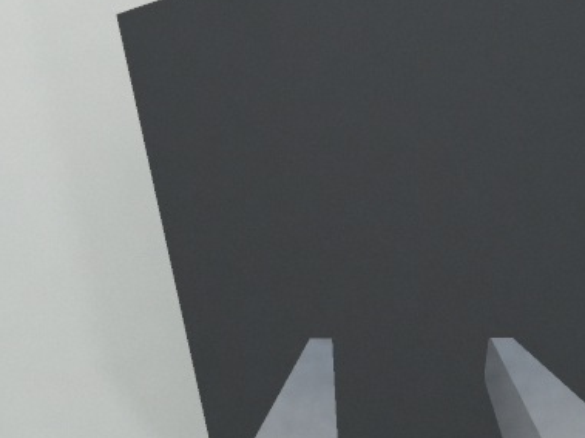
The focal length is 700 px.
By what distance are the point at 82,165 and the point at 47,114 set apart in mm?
28

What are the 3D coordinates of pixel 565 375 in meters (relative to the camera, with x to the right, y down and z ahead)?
(0.070, 0.040, 0.176)

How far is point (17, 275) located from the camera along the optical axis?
0.302 m

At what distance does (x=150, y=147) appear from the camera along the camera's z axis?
0.207 meters

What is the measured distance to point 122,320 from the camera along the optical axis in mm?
290

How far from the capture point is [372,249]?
18.9cm

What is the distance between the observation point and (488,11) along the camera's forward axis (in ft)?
0.604

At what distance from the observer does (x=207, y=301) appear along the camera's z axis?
20.1 centimetres

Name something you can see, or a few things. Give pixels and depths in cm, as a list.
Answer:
- box (431,201): 18.6 cm

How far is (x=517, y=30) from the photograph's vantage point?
0.182 m

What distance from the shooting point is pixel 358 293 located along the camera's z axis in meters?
0.190

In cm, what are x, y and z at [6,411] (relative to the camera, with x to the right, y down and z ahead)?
(-12.1, 8.1, 30.1)
